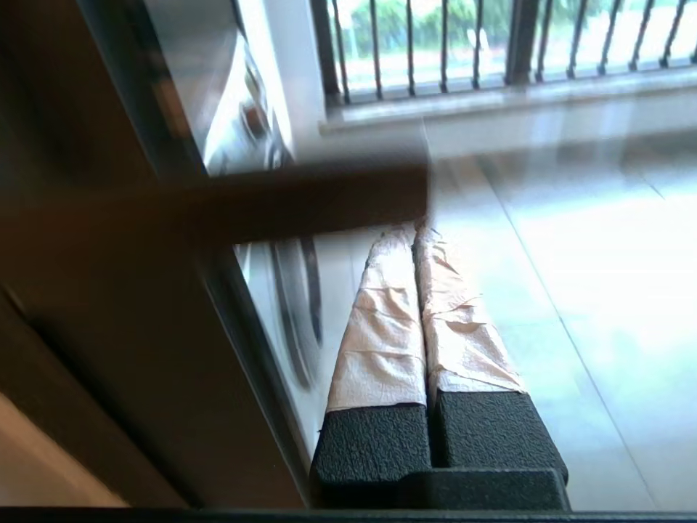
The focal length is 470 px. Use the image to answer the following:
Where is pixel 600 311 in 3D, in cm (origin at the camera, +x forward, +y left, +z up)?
(127.5, -70.1, -14.1)

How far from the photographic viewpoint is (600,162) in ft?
5.521

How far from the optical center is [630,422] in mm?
1048

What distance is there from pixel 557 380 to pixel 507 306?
25.2 cm

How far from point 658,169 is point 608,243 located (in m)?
0.436

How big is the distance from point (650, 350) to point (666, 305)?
176 mm

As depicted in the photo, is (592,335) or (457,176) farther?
(457,176)

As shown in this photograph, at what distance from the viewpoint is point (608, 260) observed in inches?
55.38

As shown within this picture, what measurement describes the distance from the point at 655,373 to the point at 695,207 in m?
0.719

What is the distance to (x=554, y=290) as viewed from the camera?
1.349 meters

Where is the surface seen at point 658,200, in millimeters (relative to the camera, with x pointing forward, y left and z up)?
(1552, -1053, 208)

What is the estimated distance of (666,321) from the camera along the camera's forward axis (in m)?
1.230

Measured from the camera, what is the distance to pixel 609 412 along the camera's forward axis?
107.3 cm

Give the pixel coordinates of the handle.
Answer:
(208, 206)

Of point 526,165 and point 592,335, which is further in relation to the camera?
point 526,165

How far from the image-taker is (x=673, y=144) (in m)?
1.688

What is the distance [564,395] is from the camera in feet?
3.663
